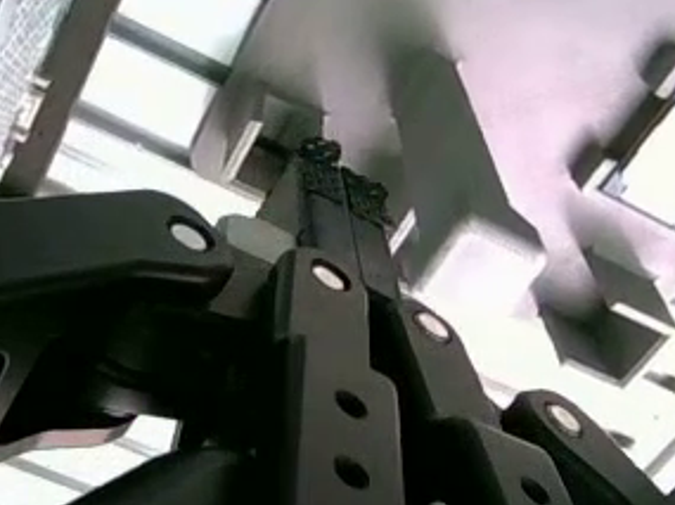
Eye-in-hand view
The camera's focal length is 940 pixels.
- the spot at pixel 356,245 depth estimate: 5.6in
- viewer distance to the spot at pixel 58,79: 13.8in
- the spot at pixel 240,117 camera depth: 14.4in
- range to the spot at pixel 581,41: 14.5in
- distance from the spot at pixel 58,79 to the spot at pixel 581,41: 7.8in
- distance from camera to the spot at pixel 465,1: 14.1in
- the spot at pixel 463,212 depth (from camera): 9.8in
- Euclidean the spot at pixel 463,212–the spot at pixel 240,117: 5.6in
